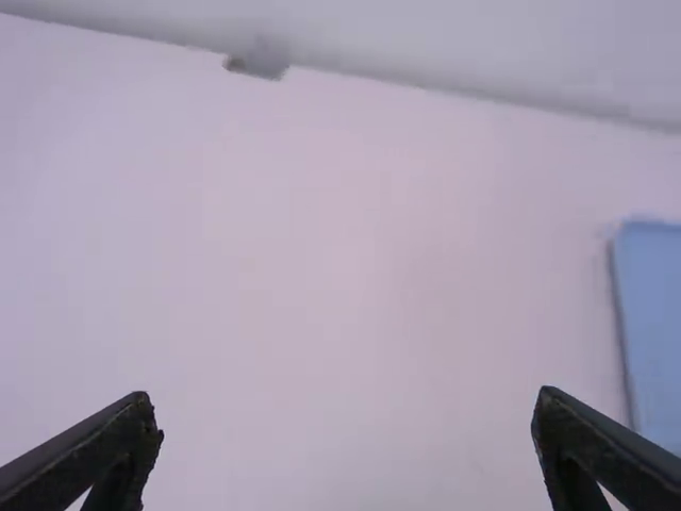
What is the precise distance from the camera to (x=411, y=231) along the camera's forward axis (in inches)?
13.12

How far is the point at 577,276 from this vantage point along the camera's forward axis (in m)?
0.314

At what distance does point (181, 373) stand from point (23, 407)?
93 millimetres

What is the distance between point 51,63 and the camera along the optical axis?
1.471 ft

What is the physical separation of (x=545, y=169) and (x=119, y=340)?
374mm

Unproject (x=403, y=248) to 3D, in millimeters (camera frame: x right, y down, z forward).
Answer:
(48, -9, 324)

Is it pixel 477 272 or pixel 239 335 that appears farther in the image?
pixel 477 272

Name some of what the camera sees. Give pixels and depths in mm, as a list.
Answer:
- blue tray (654, 320): 292 mm

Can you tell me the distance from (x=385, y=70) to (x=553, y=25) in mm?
166

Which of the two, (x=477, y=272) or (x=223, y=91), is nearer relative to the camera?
(x=477, y=272)

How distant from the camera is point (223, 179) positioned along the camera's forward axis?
359mm

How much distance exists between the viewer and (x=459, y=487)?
0.233 metres

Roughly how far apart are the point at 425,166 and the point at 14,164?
363 millimetres

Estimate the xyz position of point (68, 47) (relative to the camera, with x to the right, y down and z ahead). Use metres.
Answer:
(-0.308, -0.241, 0.466)

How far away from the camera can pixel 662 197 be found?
0.362m

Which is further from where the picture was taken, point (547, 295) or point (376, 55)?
point (376, 55)

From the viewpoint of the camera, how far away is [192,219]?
33.4 centimetres

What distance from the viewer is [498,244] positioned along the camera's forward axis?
1.079ft
